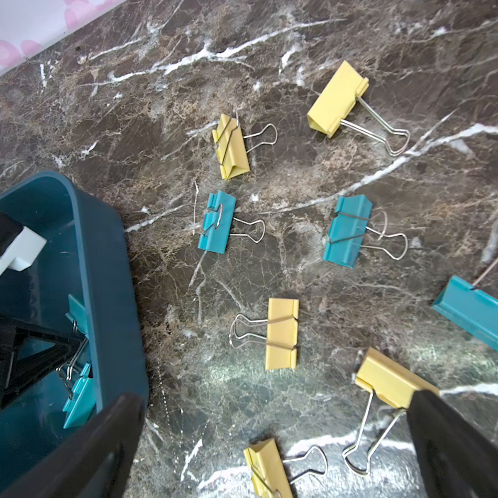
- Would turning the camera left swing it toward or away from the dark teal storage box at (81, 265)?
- Toward
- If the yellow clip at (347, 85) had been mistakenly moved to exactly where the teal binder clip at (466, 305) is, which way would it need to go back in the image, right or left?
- Left
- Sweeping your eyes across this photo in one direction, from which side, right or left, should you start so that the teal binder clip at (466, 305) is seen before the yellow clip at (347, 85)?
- Right
